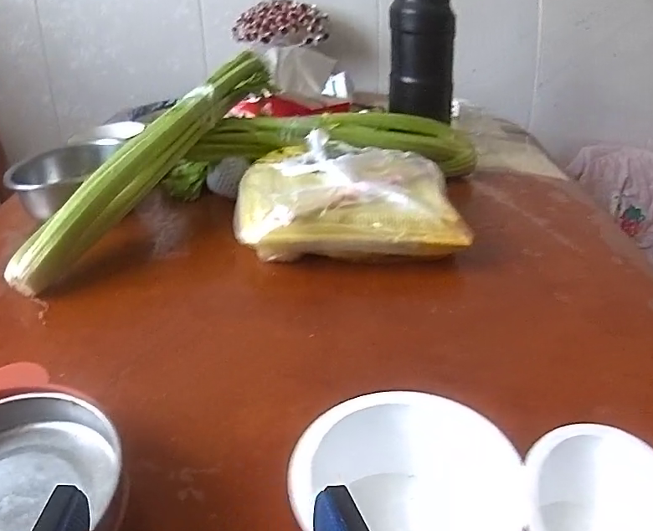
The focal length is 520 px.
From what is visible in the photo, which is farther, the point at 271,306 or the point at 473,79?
the point at 473,79

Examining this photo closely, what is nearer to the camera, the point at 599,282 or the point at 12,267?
the point at 12,267

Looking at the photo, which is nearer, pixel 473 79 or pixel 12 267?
pixel 12 267

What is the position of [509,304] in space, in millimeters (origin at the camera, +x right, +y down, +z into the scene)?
(163, 28, 438)

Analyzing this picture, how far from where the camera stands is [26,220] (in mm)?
560

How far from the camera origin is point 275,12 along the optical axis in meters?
0.956

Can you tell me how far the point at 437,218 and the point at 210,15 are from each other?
0.867 meters

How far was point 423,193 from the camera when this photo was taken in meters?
0.509

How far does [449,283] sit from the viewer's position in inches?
18.09

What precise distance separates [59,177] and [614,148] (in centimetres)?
124.2

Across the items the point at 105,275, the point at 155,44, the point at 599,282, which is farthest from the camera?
the point at 155,44

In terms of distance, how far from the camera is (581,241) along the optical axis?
1.877 feet

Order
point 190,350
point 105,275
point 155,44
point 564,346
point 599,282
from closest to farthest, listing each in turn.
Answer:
1. point 190,350
2. point 564,346
3. point 105,275
4. point 599,282
5. point 155,44

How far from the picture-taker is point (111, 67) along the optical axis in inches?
43.42

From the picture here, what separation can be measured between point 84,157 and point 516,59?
101.3 centimetres

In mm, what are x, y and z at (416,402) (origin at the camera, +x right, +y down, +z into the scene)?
(47, 67, 253)

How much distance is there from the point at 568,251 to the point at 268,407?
0.405 m

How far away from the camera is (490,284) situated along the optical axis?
18.30 inches

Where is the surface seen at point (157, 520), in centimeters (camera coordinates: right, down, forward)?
(-8.5, 13.2, 23.4)

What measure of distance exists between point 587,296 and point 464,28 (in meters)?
0.868

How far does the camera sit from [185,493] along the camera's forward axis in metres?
0.251

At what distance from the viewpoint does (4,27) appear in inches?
39.76
